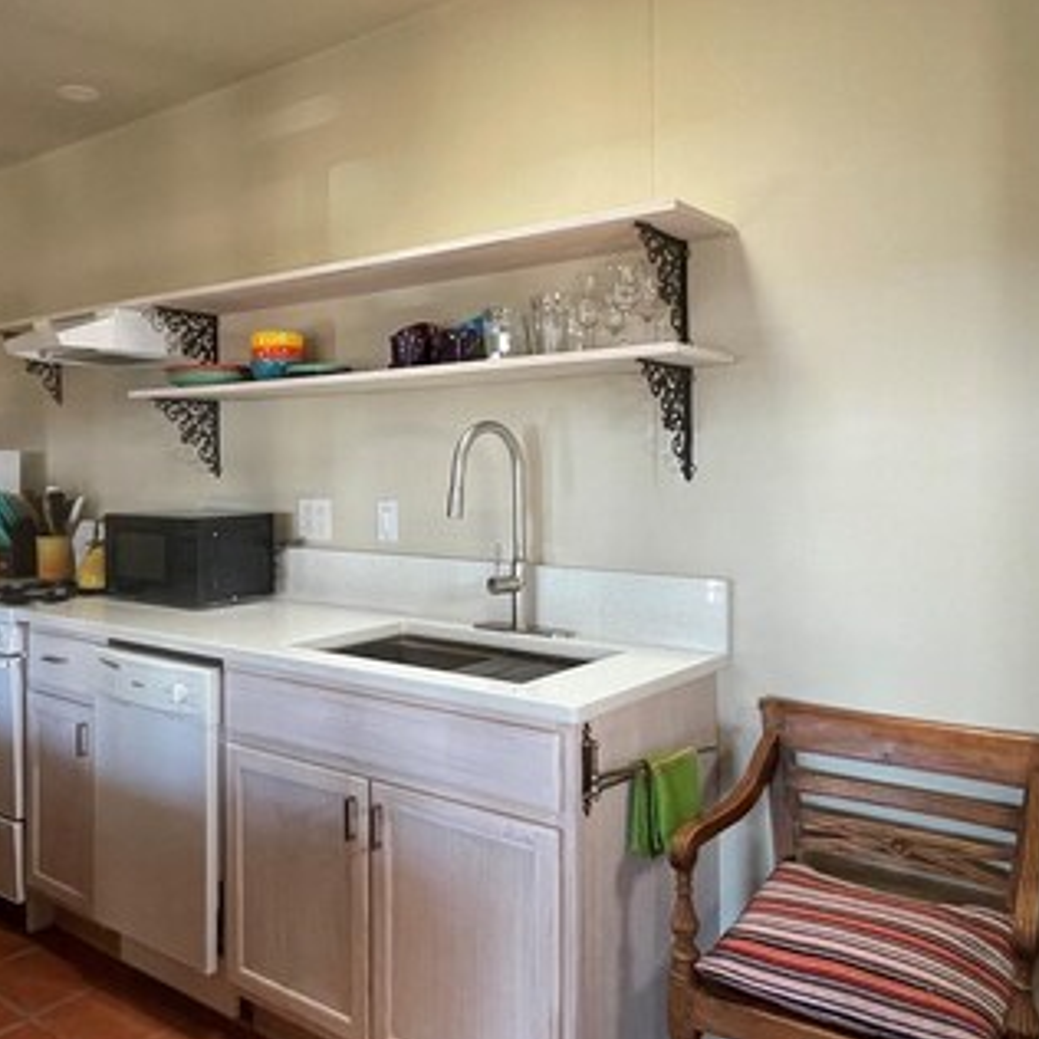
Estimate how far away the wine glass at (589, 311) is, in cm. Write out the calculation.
Opposite edges: (584, 274), (590, 349)
True size ≈ 17.6 cm
Size in pixels = √((590 - 584)² + (349 - 274)²) = 75 px
Focal length ≈ 1000 px
Distance from the camera = focal length × true size / size in pixels = 1000 × 17.6 / 75 = 234.7 cm
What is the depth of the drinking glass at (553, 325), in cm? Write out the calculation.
Opposite edges: (550, 290), (555, 353)
True size ≈ 15.0 cm
Size in pixels = √((555 - 550)² + (353 - 290)²) = 63 px
Distance from the camera = focal length × true size / size in pixels = 1000 × 15.0 / 63 = 238.1 cm
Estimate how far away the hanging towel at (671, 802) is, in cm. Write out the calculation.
Opposite edges: (664, 752), (663, 856)
True size ≈ 19.6 cm
Size in pixels = √((664 - 663)² + (856 - 752)²) = 104 px
Distance from the camera = focal length × true size / size in pixels = 1000 × 19.6 / 104 = 188.5 cm
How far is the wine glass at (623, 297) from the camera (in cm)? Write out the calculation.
Opposite edges: (624, 262), (619, 342)
True size ≈ 18.5 cm
Size in pixels = √((624 - 619)² + (342 - 262)²) = 80 px
Distance from the camera = focal length × true size / size in pixels = 1000 × 18.5 / 80 = 231.2 cm
